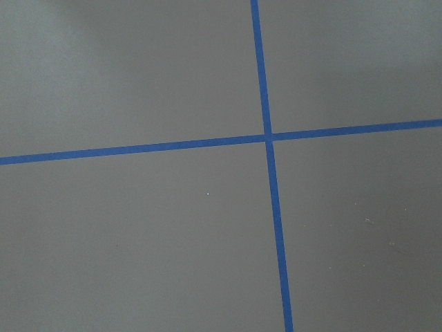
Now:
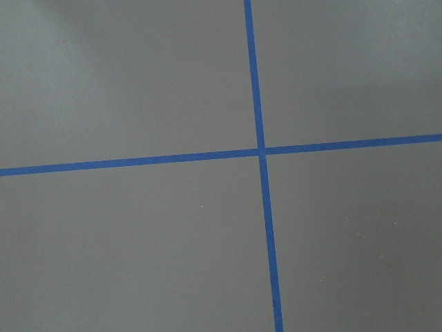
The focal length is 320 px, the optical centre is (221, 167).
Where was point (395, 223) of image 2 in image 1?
[405, 209]
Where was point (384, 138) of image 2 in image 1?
[393, 123]
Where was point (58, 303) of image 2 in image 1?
[61, 294]
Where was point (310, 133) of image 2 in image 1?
[318, 118]
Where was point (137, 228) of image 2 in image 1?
[142, 217]
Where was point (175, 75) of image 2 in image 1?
[178, 59]
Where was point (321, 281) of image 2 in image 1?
[330, 268]
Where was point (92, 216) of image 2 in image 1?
[96, 205]
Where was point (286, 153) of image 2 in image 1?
[294, 138]
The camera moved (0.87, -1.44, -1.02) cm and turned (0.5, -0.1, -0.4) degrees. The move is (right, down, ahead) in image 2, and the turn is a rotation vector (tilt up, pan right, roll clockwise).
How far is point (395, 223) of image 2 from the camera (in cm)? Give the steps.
Match in image 1: (405, 209)
Lens distortion: small
Corrected for the turn = (405, 209) rotated by (-0.5, 0.1, 0.4) degrees = (406, 213)
Parallax in x = 406 - 395 = 11 px
Pixels from centre = 406 - 221 = 185 px
Depth = (focal length · move right - pixels from centre · move ahead) / parallax = (320 · 0.87 - 185 · (-1.02)) / 11 = (278.4 - (-188.7)) / 11 = 467.1 / 11 = 42.5 cm
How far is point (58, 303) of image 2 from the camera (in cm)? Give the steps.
Match in image 1: (61, 294)
Lens distortion: small
Corrected for the turn = (61, 294) rotated by (-0.5, 0.1, 0.4) degrees = (60, 296)
Parallax in y = 296 - 303 = -7 px, too small to triangulate
Depth ≈ 41.8 cm
